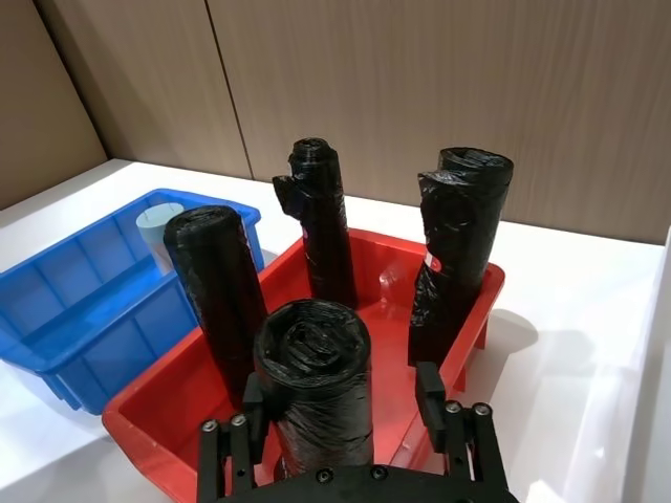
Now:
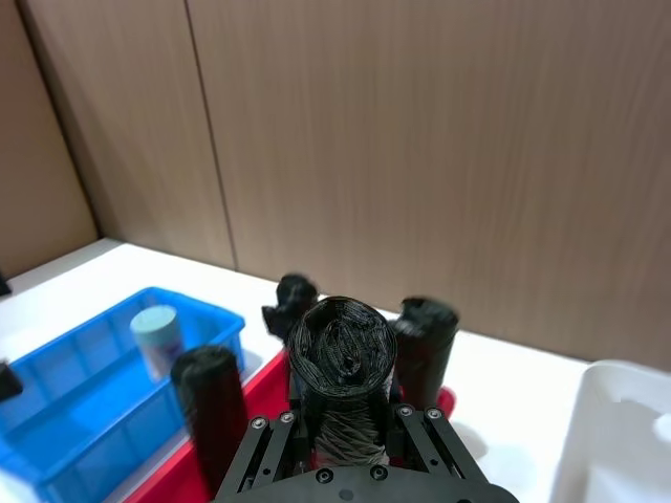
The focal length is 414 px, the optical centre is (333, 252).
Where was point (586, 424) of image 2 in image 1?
[666, 294]
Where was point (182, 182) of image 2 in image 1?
[186, 83]
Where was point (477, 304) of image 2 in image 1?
[522, 188]
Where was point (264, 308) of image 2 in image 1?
[277, 178]
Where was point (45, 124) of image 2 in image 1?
[33, 29]
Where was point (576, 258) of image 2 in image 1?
[650, 114]
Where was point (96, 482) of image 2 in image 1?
[110, 375]
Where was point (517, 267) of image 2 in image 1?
[573, 136]
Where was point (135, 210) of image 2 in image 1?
[142, 123]
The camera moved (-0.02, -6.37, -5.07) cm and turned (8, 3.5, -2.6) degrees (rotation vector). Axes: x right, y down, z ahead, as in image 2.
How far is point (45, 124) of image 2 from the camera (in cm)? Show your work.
Same point in image 1: (33, 29)
Lens distortion: small
With the camera's turn undone = (33, 29) rotated by (-8, -3.5, 2.6) degrees = (23, 77)
Shift in y = 77 - 124 = -47 px
Pixels from centre = 77 - 252 = -175 px
Depth = (focal length * move down - pixels from centre * move ahead) / shift = (414 * (-6.37) - (-175) * (-5.07)) / (-47) = (-2637.18 - 887.25) / (-47) = -3524.43 / (-47) = 75.0 cm
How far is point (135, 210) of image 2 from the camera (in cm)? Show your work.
Same point in image 1: (142, 123)
Lens distortion: small
With the camera's turn undone = (142, 123) rotated by (-8, -3.5, 2.6) degrees = (123, 172)
Shift in y = 172 - 210 = -38 px
Pixels from centre = 172 - 252 = -80 px
Depth = (focal length * move down - pixels from centre * move ahead) / shift = (414 * (-6.37) - (-80) * (-5.07)) / (-38) = (-2637.18 - 405.6) / (-38) = -3042.78 / (-38) = 80.1 cm
